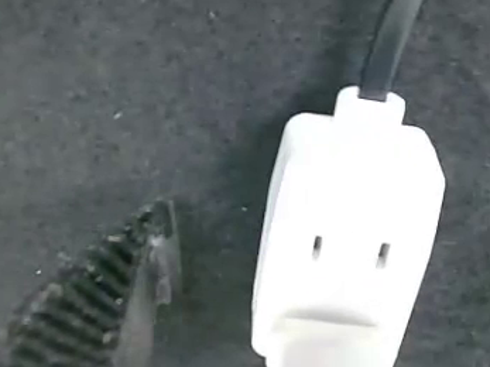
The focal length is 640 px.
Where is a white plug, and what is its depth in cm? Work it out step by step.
Location: (359, 179)
Endpoints: (257, 267), (414, 301)
Size in pixels = sqrt((414 - 257)^2 + (301 - 267)^2) = 161 px
Physical size ≈ 2.9 cm
Distance from the camera = focal length * physical size / size in pixels = 640 * 2.9 / 161 = 11.5 cm
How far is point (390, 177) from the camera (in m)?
0.109
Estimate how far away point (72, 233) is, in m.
0.139
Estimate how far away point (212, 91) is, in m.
0.123
